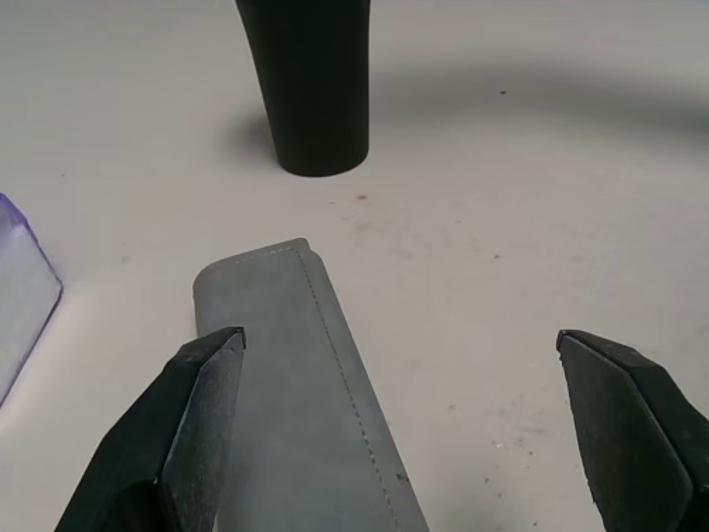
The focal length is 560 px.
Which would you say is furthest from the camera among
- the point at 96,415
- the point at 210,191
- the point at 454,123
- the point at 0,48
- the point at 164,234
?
the point at 0,48

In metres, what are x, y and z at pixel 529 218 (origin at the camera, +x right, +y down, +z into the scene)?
(0.092, -0.025, 0.292)

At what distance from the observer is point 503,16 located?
21.79 inches

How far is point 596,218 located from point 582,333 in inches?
7.72

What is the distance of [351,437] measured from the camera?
16.8 cm

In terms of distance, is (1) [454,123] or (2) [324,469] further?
(1) [454,123]

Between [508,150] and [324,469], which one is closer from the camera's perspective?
[324,469]

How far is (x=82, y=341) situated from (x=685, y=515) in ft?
0.795

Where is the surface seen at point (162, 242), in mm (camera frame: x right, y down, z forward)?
(-105, -13, 302)

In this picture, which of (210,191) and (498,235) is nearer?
(498,235)

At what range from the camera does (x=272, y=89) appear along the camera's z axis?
1.034 ft

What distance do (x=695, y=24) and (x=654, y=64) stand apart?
105 millimetres

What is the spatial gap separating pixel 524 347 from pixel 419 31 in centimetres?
40.7

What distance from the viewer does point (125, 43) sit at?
1.938 feet

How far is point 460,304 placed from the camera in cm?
24.6

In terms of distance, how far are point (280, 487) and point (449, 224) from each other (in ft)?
0.577

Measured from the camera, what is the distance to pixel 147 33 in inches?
24.10

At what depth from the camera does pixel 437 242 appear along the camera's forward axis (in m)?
0.283

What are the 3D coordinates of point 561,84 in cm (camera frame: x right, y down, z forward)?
(15.5, -13.7, 41.9)

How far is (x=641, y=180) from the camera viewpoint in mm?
311

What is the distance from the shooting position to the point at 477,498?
0.580ft

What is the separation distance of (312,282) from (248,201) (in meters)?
0.121

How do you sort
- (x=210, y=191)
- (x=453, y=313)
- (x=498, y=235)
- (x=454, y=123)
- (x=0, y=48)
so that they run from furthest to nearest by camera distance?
(x=0, y=48)
(x=454, y=123)
(x=210, y=191)
(x=498, y=235)
(x=453, y=313)
